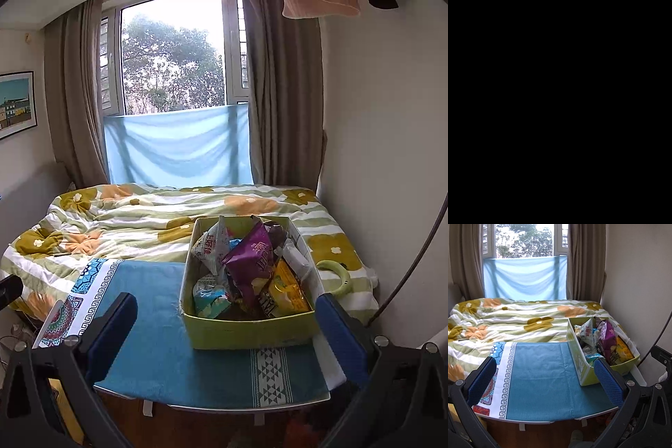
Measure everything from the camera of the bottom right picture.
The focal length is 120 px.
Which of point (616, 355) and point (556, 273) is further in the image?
point (556, 273)

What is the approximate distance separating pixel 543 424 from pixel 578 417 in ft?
0.404

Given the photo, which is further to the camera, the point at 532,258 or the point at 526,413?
the point at 532,258

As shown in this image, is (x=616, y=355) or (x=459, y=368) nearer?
(x=616, y=355)

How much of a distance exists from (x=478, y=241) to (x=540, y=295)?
47.95 inches

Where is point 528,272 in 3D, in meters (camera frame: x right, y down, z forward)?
(-0.416, -0.869, 1.377)

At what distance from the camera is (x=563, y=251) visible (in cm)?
131.5

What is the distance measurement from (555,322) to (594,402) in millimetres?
828

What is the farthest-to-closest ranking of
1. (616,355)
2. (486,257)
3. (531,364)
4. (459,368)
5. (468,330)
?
1. (486,257)
2. (468,330)
3. (459,368)
4. (531,364)
5. (616,355)

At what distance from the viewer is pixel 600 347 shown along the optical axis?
461mm

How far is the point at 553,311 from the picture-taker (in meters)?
1.221

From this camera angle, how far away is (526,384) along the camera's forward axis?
1.394 ft

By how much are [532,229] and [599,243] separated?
95.2cm

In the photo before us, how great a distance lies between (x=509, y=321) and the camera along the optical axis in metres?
1.060

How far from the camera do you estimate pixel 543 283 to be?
1515 millimetres

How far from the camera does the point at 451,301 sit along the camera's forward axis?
35.61 inches

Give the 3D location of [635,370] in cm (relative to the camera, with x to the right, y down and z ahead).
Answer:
(35.1, 16.2, 43.9)

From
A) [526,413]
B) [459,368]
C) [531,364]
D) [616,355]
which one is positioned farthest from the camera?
[459,368]

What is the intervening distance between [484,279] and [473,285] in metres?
0.218

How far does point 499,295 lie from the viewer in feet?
4.747

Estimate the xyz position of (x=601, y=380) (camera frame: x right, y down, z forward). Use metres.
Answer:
(0.045, 0.047, 0.110)

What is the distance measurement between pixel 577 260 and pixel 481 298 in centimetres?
132.0

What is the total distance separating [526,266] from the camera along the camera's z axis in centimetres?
133.0
